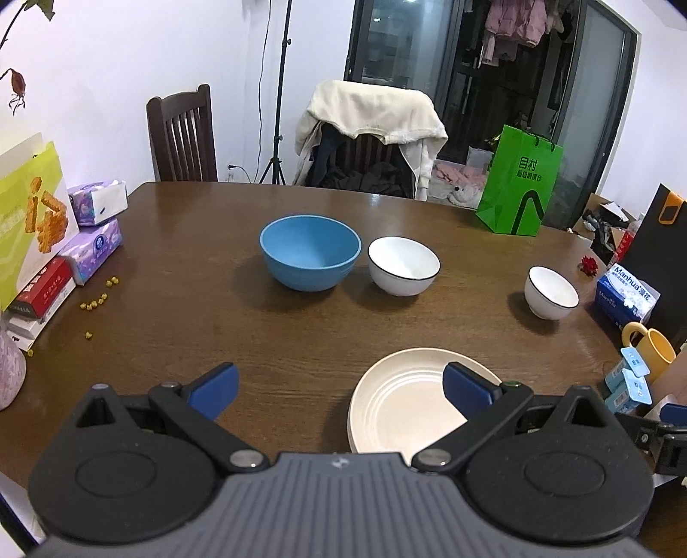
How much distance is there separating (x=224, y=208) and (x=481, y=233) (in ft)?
2.001

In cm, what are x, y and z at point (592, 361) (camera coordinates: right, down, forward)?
(44.8, 13.3, 43.4)

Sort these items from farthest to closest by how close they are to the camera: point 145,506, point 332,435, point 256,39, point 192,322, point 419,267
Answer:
point 256,39, point 419,267, point 192,322, point 332,435, point 145,506

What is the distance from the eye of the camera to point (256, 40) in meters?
1.352

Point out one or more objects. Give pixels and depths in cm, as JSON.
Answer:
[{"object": "counter", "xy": [180, 275], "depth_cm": 47.2}]

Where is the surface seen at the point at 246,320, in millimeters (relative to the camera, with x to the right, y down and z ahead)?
(-129, 45, 421)

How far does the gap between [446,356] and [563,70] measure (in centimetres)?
412.3

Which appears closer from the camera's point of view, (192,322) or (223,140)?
(192,322)

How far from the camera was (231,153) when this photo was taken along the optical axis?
160.9cm

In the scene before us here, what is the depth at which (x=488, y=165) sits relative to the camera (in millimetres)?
3514

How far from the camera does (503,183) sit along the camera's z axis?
692mm

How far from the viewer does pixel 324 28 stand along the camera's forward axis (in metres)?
1.432

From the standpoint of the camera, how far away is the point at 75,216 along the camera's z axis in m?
0.409

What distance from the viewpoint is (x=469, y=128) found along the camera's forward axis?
3.406m

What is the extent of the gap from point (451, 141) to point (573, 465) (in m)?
4.114

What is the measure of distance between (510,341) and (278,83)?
1.664m

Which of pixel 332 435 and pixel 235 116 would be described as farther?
pixel 235 116

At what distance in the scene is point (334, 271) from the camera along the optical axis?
426 millimetres
